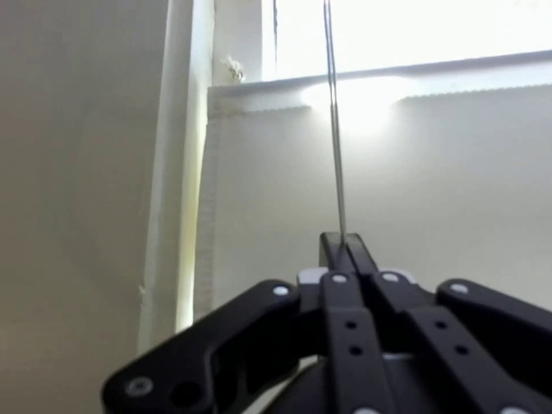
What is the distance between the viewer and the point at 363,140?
0.227 meters

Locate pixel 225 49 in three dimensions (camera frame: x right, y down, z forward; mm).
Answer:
(-35, -108, 290)

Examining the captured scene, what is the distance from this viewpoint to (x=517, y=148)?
0.212 metres

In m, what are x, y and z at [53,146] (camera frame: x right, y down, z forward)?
(-0.114, -0.031, 0.213)

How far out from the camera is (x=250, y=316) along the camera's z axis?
4.23 inches

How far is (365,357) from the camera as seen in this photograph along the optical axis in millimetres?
87

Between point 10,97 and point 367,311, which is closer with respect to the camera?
point 367,311

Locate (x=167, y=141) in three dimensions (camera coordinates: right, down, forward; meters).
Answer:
(-0.056, -0.034, 0.217)

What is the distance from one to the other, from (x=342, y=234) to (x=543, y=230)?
9.9 centimetres

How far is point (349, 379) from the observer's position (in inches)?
3.08

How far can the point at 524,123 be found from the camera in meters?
0.217

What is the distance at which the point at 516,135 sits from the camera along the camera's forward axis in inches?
8.46

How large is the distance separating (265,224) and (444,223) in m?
0.086

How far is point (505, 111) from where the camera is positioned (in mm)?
221

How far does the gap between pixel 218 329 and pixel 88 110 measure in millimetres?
165

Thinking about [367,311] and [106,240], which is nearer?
[367,311]

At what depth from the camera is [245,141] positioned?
236 millimetres

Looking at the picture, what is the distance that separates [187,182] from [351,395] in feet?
0.521

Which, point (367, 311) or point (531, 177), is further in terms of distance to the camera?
point (531, 177)

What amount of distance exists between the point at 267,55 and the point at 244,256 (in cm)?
15.6

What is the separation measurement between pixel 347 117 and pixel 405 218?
2.61 inches
